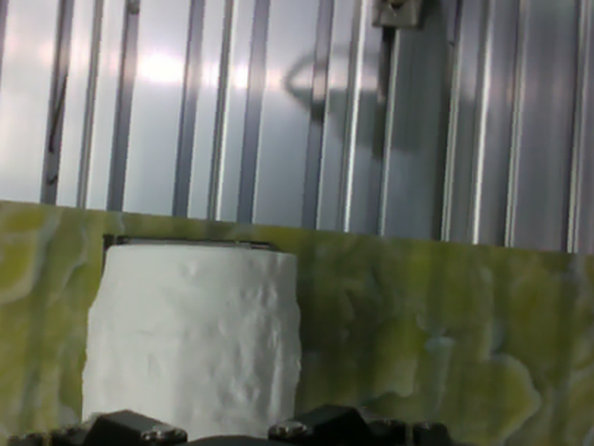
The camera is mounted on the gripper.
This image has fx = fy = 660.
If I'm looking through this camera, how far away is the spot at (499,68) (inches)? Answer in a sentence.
The estimated depth of the spot at (499,68) from the camera is 16.2 inches.
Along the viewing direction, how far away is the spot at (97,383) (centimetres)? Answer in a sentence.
The spot at (97,383) appears at a camera distance of 27.9 centimetres.
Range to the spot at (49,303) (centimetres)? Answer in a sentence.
The spot at (49,303) appears at a camera distance of 36.3 centimetres.
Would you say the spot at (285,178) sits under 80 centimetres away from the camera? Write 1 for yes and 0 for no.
1
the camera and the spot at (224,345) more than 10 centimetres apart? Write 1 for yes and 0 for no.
1
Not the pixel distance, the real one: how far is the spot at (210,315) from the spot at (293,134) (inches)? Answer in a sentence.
Measured in 3D, the distance from the spot at (210,315) to the spot at (293,134) is 6.3 inches.
